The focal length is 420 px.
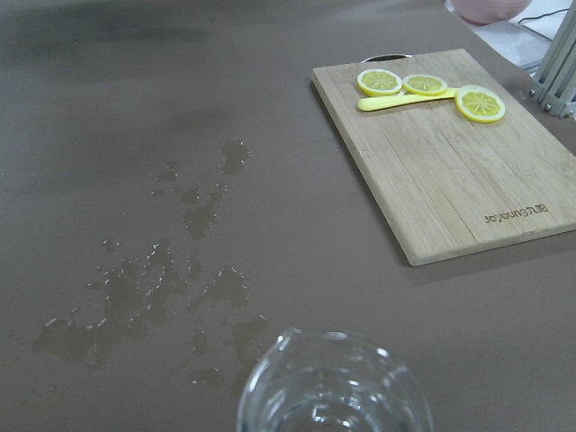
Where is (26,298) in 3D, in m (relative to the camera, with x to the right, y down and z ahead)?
(-0.229, 0.073, 0.361)

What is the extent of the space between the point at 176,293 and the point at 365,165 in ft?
0.78

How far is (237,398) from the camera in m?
0.31

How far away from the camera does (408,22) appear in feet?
2.33

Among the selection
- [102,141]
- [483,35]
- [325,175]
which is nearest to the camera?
[325,175]

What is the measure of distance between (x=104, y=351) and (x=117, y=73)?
16.50 inches

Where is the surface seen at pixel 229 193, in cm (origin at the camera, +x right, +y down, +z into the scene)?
(-6.4, -2.2, 44.7)

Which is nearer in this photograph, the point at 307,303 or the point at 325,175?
the point at 307,303

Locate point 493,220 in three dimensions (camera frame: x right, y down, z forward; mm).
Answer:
(198, 6, 403)

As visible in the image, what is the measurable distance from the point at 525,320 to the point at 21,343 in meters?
0.42

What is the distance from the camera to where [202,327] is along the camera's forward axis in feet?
1.14

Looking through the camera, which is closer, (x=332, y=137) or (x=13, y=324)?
(x=13, y=324)

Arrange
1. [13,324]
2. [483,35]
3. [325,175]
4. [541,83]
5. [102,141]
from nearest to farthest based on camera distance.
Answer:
[13,324]
[325,175]
[102,141]
[541,83]
[483,35]

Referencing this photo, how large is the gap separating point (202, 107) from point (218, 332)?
31.6cm

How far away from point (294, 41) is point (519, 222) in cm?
44.0

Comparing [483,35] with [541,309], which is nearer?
[541,309]

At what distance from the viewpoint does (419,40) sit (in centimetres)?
67.2

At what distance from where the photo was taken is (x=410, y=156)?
1.520ft

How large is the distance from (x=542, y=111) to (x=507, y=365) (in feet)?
1.19

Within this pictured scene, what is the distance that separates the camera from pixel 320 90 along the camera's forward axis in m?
0.56

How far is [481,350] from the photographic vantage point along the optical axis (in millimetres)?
338

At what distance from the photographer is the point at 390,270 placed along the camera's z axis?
387 mm

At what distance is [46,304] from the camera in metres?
0.36
